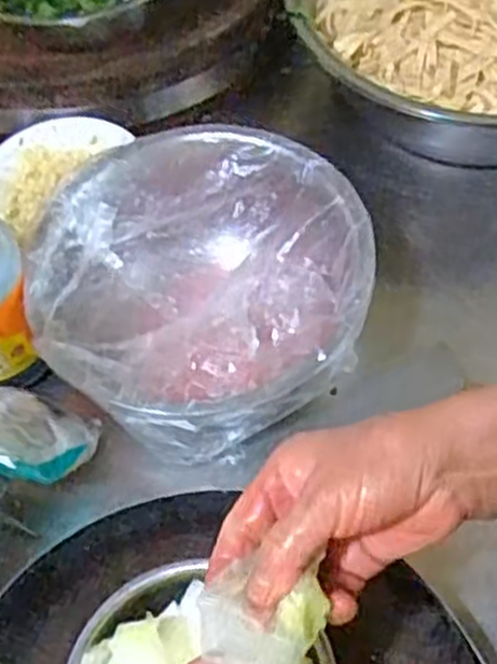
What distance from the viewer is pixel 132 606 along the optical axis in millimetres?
491

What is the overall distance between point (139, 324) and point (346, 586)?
0.273 m

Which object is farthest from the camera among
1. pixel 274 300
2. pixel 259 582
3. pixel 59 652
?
pixel 274 300

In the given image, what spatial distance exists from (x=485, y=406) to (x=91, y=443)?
31.3 centimetres

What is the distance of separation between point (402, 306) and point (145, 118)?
11.64 inches

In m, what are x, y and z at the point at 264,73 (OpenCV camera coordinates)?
(0.014, -0.222, 0.757)

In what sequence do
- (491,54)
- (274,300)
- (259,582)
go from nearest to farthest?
(259,582) < (274,300) < (491,54)

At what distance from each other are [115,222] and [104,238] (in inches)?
0.68

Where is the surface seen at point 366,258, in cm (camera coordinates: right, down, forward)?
(7.9, -4.9, 57.7)

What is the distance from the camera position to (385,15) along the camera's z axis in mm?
738

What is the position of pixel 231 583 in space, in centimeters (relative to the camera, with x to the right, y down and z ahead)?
(-0.8, 11.7, 39.1)

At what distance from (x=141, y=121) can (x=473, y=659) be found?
530 millimetres

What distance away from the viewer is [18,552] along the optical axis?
1.934ft

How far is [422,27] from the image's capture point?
0.727 metres

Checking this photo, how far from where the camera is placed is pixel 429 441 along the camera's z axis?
37.6 centimetres

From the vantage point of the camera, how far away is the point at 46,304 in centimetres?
58.5

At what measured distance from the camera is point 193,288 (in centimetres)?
63.1

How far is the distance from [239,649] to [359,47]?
21.07 inches

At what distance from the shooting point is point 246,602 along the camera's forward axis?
0.382 m

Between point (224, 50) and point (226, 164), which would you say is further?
point (224, 50)

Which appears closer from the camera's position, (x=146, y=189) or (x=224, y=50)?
(x=146, y=189)

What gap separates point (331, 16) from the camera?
0.758m

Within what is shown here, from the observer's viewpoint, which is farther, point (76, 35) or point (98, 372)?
point (76, 35)
